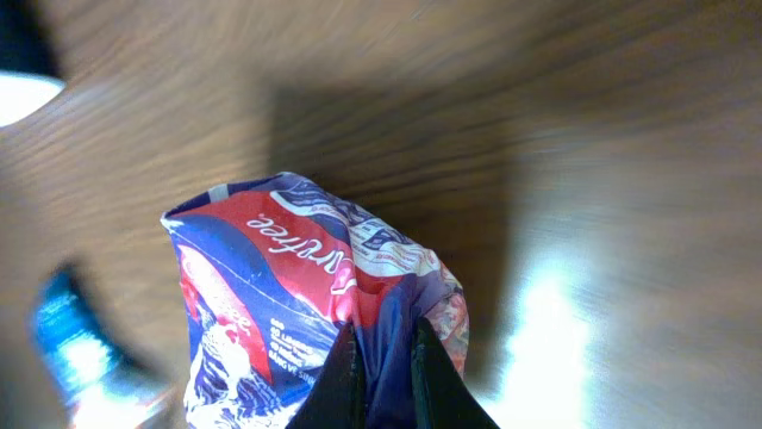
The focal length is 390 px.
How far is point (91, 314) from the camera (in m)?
0.30
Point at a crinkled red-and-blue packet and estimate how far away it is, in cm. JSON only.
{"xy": [300, 267], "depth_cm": 10.3}
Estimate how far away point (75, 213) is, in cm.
27.4
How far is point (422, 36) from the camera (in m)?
0.13
